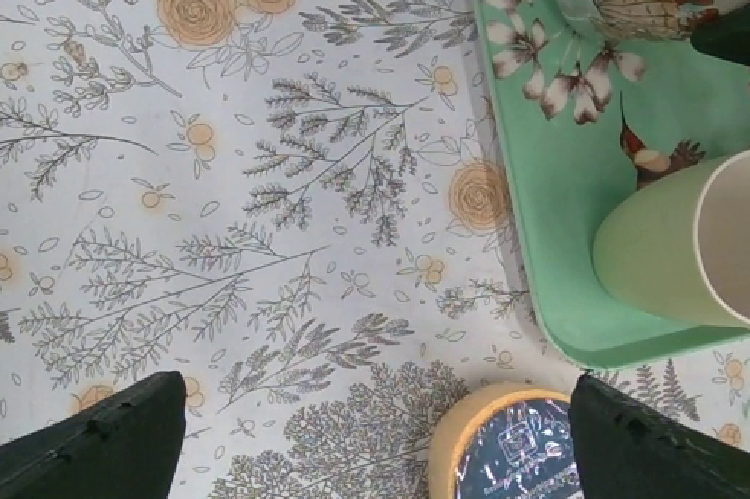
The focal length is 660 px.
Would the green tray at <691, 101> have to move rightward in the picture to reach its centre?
no
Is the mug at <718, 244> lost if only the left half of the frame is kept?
yes
